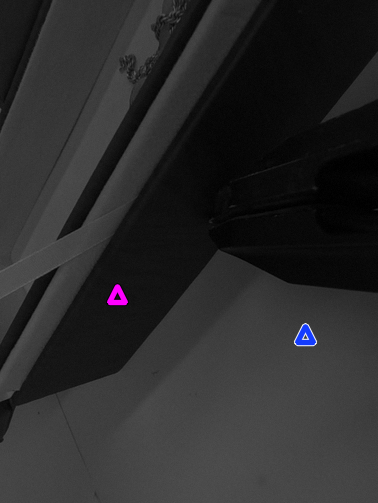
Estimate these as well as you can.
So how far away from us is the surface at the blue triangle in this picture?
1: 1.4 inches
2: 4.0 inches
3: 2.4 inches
2: 4.0 inches
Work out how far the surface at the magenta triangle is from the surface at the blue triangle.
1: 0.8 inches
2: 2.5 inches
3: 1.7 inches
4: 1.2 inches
2: 2.5 inches
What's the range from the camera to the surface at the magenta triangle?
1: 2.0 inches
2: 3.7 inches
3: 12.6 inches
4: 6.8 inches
2: 3.7 inches
